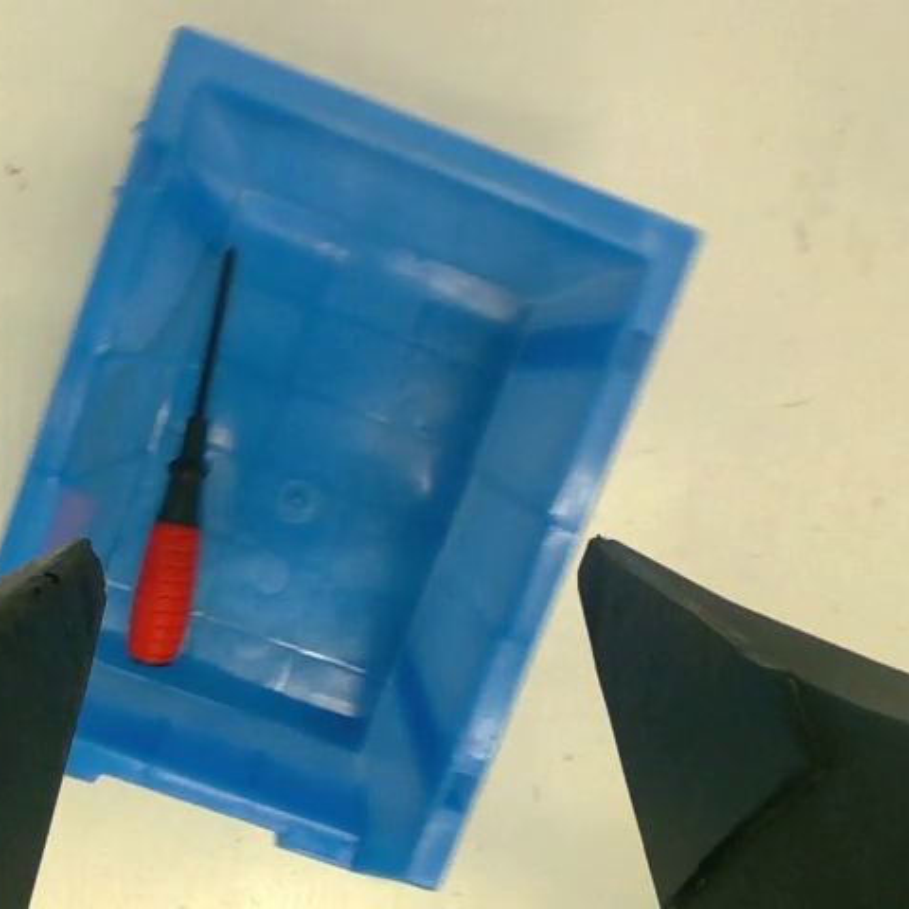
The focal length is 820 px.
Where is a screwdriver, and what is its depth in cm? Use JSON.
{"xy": [163, 597], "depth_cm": 31.6}
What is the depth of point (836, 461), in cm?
34.3
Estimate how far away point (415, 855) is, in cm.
23.6
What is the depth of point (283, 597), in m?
0.34
